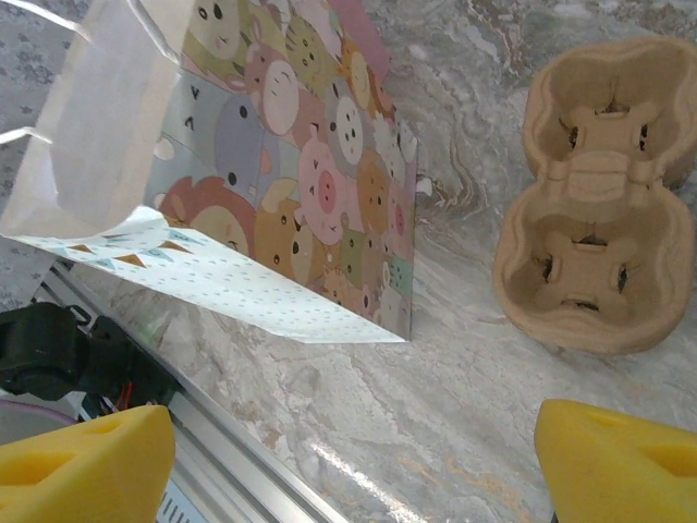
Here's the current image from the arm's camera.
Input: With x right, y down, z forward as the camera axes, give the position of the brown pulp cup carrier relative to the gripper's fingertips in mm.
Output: 156, -70, 178
